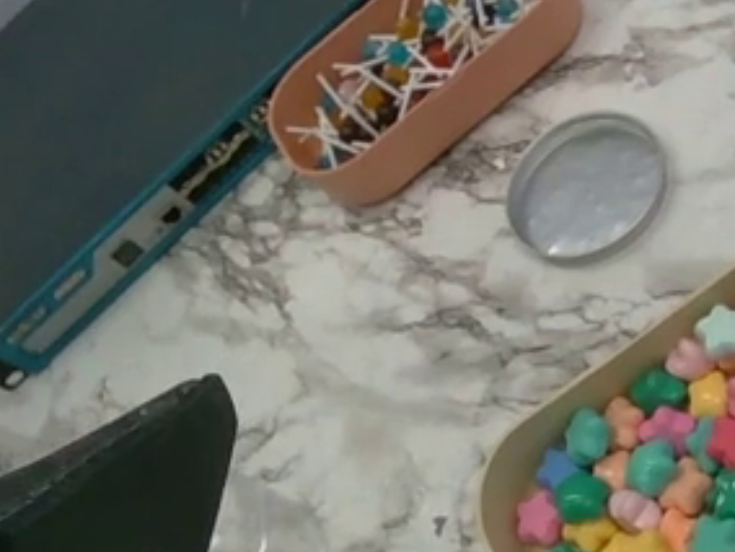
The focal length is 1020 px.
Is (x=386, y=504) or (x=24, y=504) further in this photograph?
(x=386, y=504)

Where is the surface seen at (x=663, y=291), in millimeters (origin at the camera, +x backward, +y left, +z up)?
(-456, -137, -7)

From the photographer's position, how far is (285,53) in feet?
2.069

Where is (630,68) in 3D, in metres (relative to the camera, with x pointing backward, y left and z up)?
(-0.530, -0.140, 0.112)

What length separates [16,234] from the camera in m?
0.700

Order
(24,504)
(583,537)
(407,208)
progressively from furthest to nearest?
1. (407,208)
2. (583,537)
3. (24,504)

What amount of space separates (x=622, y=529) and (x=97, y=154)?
436 millimetres

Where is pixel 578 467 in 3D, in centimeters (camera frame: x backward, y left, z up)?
(-42.1, -8.9, -8.1)

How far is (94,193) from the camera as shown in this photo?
0.672m

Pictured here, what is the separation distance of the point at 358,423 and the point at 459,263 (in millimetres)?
97

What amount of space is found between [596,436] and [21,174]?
1.552 feet

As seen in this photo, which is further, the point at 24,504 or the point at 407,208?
the point at 407,208

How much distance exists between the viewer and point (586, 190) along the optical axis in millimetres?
508

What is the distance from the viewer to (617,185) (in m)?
0.498

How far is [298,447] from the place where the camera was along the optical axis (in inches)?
21.26

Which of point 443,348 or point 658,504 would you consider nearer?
point 658,504

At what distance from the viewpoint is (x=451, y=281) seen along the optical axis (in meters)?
0.533

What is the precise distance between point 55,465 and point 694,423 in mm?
328

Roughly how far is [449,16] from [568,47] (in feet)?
0.240

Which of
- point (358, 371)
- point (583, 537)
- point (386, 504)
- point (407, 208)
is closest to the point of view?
point (583, 537)

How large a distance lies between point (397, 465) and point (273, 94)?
0.240 metres

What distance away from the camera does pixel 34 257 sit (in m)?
0.675

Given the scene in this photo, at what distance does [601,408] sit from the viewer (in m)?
0.427
